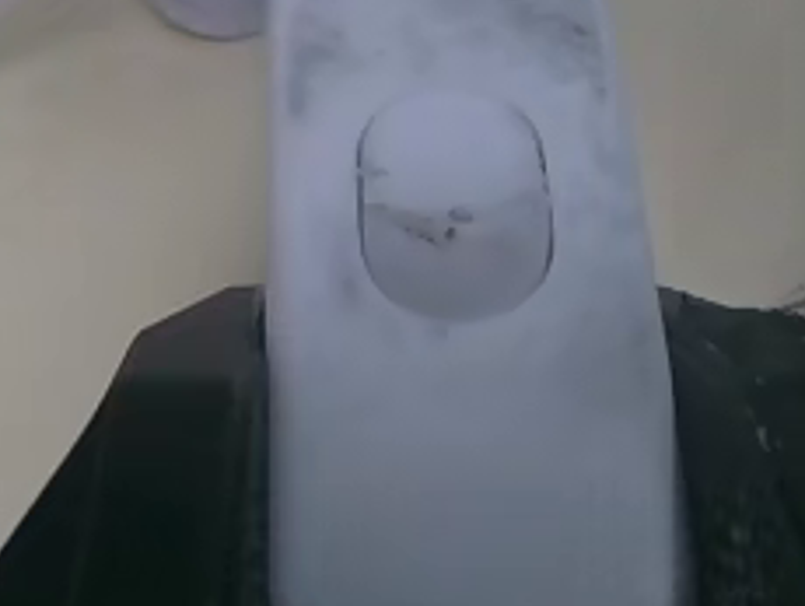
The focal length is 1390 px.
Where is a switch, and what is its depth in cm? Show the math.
Position in the image: (456, 292)
Endpoints: (358, 206), (551, 206)
Apparent span = 551 − 358 = 193 px
Real span ≈ 1.1 cm
Distance = focal length × real span ÷ apparent span = 1390 × 1.1 ÷ 193 = 7.9 cm
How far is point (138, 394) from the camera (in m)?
0.076
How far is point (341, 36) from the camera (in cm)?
8.8
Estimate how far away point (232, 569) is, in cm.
6.4
